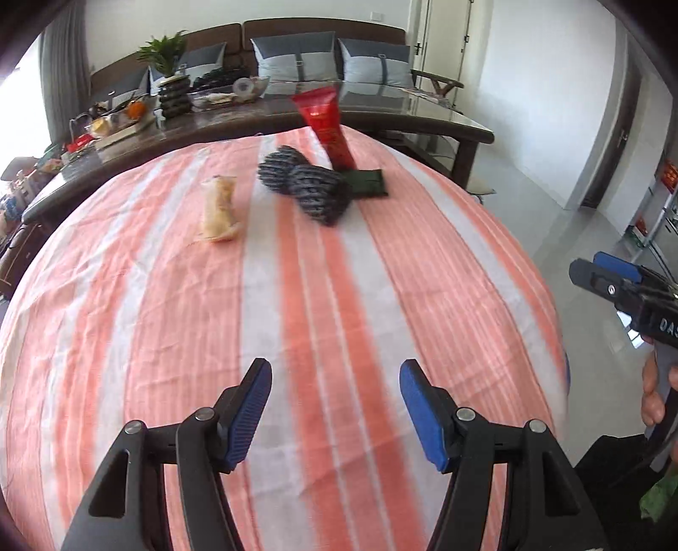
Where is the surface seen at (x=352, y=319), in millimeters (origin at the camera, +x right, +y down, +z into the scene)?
(12, 17, 165)

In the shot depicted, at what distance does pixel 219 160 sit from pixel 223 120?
0.613 ft

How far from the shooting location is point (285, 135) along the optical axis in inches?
14.77

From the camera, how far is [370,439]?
0.118 metres

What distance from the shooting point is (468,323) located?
0.536 ft

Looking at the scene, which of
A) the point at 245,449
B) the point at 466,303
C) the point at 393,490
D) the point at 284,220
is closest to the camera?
the point at 245,449

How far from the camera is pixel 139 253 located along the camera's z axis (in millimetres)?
193

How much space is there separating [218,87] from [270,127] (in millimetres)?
271

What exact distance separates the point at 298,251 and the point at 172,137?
1.385 ft

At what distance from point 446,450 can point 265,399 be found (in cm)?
7.8

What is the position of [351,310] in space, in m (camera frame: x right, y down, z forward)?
(0.011, 0.011, 0.169)

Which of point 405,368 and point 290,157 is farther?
point 290,157

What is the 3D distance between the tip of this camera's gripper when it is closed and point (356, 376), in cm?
2.0

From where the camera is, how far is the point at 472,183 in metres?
0.856

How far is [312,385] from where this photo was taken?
0.136 m

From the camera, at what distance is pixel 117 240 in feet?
0.674

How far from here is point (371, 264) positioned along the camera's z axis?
0.642ft

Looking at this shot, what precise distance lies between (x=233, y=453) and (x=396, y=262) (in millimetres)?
173

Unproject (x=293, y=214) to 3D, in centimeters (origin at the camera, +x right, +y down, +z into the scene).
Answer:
(-3.8, -7.4, 23.4)

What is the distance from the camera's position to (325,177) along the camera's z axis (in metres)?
0.203

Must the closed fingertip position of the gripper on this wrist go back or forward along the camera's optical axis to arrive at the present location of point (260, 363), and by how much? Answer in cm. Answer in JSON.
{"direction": "back", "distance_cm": 2.1}

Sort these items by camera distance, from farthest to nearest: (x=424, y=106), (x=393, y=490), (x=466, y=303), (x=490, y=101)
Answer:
1. (x=490, y=101)
2. (x=424, y=106)
3. (x=466, y=303)
4. (x=393, y=490)

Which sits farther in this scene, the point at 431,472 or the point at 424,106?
the point at 424,106

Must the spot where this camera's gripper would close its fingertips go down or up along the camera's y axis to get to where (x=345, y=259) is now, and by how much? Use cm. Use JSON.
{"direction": "up", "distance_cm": 6.1}

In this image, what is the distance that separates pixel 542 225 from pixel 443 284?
160.4 cm

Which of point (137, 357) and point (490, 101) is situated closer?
point (137, 357)

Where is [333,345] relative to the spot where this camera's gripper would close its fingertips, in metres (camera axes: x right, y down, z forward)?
(0.000, -0.004, 0.022)
